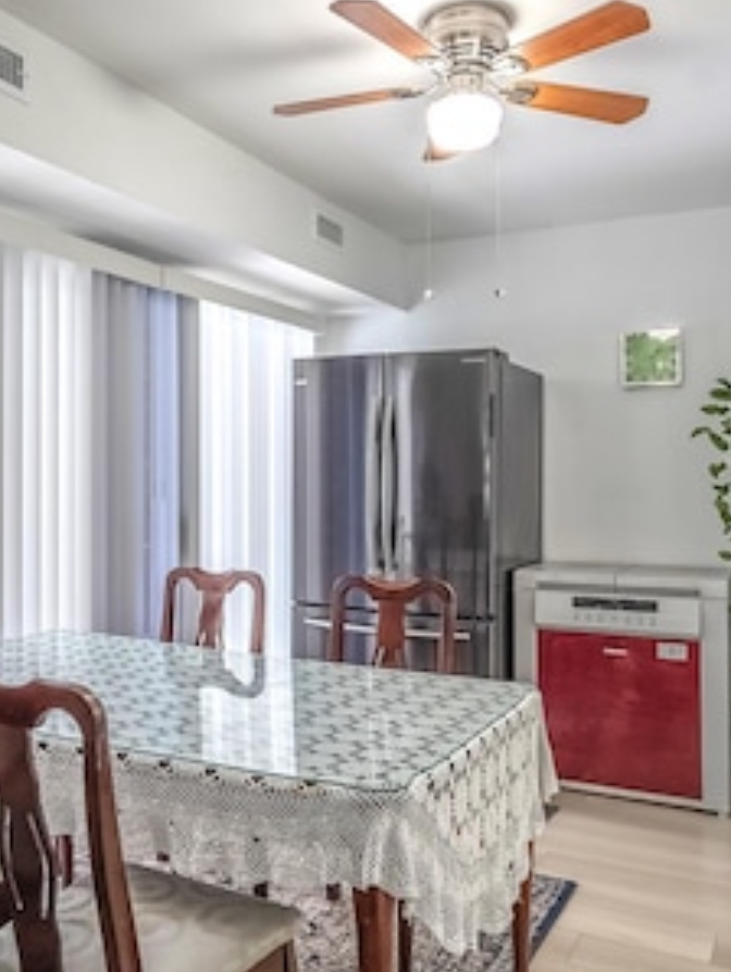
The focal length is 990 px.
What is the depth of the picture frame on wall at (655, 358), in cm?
456.6
